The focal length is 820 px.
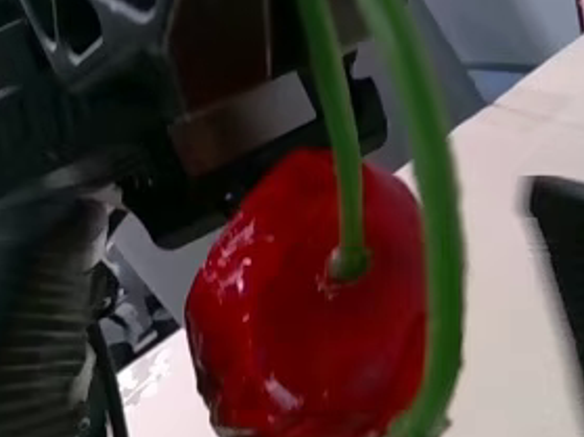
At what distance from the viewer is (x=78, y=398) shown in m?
0.084

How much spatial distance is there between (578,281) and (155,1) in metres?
0.054

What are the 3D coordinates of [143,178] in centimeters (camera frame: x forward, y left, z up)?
(10.8, 2.0, 0.5)

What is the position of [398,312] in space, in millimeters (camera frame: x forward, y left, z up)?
(84, -11, -9)

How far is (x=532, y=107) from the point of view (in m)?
0.631

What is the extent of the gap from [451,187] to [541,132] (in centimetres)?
55.0

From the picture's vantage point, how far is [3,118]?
103mm

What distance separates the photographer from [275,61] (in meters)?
0.075

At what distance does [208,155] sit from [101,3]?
3.8 centimetres

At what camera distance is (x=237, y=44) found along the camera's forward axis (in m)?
0.071

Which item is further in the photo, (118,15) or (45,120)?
(45,120)

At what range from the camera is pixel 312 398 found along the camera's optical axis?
8.3 cm

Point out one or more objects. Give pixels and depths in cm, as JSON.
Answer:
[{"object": "thin green cherry stem", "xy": [417, 76], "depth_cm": 6.1}, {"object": "glossy red cherry", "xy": [308, 341], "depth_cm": 8.5}]

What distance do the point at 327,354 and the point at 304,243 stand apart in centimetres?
1.2

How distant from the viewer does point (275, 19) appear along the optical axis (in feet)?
0.230

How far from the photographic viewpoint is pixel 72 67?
0.087m
